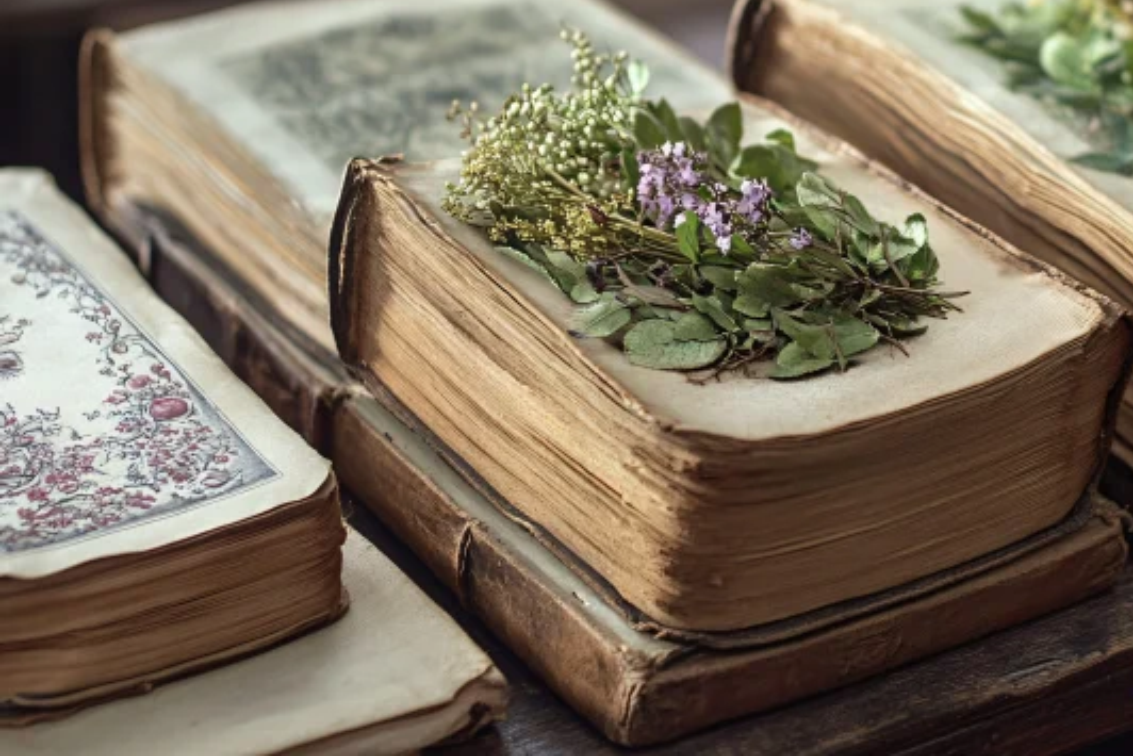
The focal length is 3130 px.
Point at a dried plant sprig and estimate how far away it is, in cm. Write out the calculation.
Location: (691, 231)
Opposite edges: (452, 116), (942, 316)
Size in the image = √((942 - 452)² + (316 - 116)²) = 529 px
Actual size ≈ 13.0 cm
Depth = focal length · actual size / size in the image = 3130 · 13.0 / 529 = 76.9 cm
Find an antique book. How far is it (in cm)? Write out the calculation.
Location: (571, 593)
Opposite edges: (111, 226), (1074, 601)
Size in the image = √((1074 - 111)² + (601 - 226)²) = 1033 px
Actual size ≈ 25.5 cm
Depth = focal length · actual size / size in the image = 3130 · 25.5 / 1033 = 77.3 cm
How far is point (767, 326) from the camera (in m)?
0.750
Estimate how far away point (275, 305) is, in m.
0.868
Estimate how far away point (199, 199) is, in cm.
90.1
